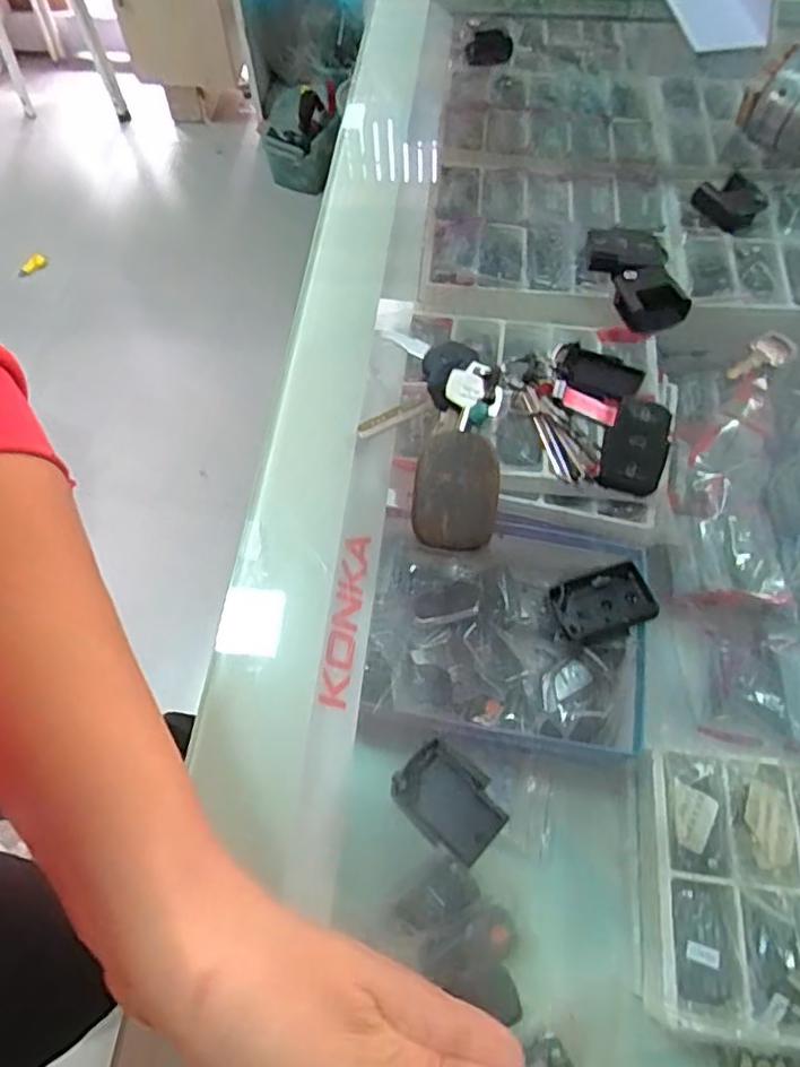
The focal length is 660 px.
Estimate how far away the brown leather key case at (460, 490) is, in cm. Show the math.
Opposite edges: (455, 428), (455, 552)
Actual size ~ 5.8 cm
Size in pixels = 552 - 428 = 124 px
Depth = focal length * actual size / size in pixels = 660 * 5.8 / 124 = 30.9 cm
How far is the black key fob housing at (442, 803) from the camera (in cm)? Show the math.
Opposite edges: (405, 763), (492, 842)
Actual size ~ 4.5 cm
Size in pixels = sqrt((492 - 405)**2 + (842 - 763)**2) = 118 px
Depth = focal length * actual size / size in pixels = 660 * 4.5 / 118 = 25.2 cm
